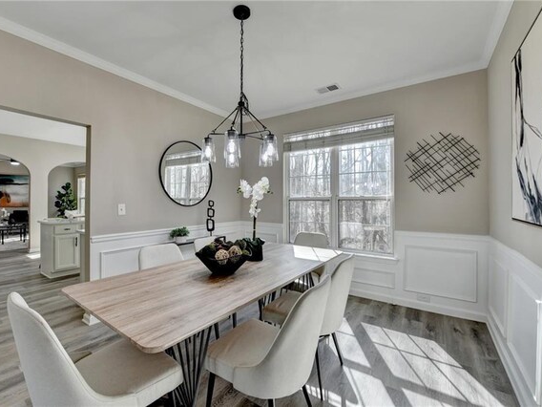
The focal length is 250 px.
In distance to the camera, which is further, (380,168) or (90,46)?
(380,168)

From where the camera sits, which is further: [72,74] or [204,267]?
[72,74]

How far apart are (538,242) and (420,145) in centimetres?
182

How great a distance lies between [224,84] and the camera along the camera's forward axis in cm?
314

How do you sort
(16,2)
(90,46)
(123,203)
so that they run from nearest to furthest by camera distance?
(16,2) < (90,46) < (123,203)

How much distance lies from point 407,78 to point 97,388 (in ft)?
12.5

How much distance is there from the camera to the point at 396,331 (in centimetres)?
250

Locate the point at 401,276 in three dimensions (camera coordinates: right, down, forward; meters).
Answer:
(1.58, 0.89, 3.10)

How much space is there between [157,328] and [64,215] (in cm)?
568

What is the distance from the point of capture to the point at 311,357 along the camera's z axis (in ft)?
4.00

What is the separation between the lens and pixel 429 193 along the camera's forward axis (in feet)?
9.68

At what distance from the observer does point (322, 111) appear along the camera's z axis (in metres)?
3.70

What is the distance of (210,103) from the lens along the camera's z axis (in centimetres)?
375

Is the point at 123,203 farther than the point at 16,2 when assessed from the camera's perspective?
Yes

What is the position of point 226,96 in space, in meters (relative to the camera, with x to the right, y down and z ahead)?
(-0.62, -1.49, 3.48)

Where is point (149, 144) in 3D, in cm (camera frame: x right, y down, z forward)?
(-152, -73, 308)

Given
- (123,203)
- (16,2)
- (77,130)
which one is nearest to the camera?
(16,2)

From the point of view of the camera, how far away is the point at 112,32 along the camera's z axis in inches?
84.7

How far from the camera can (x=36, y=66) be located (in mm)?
2202

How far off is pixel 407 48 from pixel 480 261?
2269 millimetres

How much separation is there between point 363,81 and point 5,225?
417 inches

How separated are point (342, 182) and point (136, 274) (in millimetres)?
2780

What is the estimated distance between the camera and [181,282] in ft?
5.12
